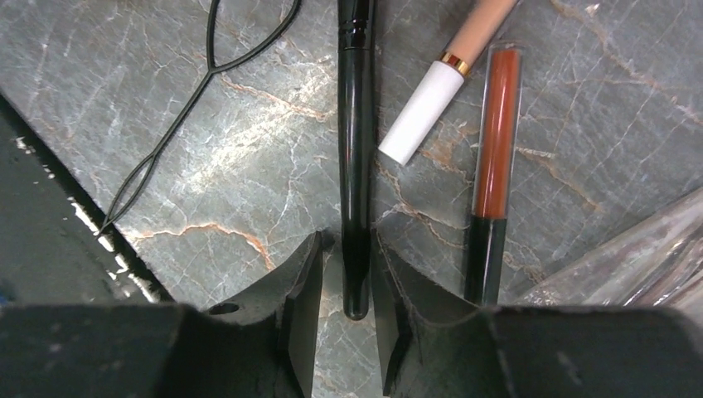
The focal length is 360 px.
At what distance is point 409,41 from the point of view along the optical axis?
0.464 ft

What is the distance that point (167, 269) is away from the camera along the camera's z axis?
0.534ft

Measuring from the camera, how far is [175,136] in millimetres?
154

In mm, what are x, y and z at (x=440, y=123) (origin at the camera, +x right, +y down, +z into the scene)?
(37, -31, 145)

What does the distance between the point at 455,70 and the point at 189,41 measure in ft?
0.354

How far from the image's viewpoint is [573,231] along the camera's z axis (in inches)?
5.81

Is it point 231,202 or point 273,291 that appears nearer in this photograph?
point 273,291

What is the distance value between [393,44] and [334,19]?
0.025 metres

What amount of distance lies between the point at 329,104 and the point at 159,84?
0.239ft

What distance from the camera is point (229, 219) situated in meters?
0.157

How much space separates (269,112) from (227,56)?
0.092 feet

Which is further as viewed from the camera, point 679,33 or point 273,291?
point 679,33

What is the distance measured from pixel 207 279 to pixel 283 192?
2.11 inches

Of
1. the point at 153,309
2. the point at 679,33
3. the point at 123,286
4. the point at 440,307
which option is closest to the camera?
the point at 153,309

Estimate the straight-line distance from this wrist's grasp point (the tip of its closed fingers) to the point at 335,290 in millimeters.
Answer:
25

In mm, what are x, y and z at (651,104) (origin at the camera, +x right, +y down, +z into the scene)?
(118, -37, 139)

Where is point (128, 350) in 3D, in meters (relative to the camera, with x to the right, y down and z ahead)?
(-0.020, 0.013, 0.032)

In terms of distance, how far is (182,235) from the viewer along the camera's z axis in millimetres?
160

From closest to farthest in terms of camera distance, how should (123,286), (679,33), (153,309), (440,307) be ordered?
(153,309), (440,307), (679,33), (123,286)

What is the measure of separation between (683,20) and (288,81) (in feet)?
0.497

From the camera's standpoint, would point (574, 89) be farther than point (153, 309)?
Yes

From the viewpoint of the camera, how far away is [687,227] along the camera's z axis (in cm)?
14.2

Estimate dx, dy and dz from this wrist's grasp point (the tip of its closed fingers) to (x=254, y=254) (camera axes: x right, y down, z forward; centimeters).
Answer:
(-4.0, 0.8, 0.9)

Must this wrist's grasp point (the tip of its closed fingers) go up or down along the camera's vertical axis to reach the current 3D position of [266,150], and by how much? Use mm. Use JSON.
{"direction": "up", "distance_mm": 38}

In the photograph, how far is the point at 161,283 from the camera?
165 millimetres

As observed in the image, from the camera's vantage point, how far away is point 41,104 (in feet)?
0.511

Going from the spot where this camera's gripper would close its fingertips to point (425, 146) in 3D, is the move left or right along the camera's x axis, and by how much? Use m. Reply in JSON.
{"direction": "right", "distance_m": 0.033}
